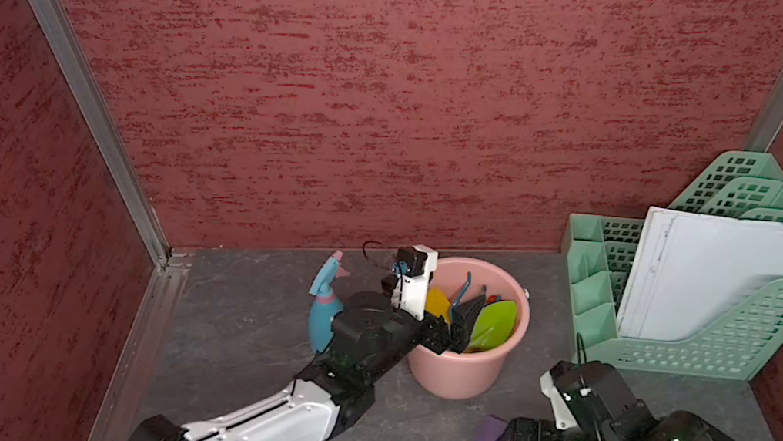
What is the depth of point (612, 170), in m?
1.102
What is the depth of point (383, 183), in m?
1.121
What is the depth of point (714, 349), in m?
0.983
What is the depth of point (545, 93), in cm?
97.1
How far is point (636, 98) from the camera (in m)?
0.982
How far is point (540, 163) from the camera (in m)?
1.089
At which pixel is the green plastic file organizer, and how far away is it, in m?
(744, 326), 0.928 m
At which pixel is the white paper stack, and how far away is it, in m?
(681, 263), 0.928 m
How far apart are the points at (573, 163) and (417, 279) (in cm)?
55.7
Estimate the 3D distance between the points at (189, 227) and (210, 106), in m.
0.315
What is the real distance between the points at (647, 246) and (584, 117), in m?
0.268
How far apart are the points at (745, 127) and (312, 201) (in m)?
0.842
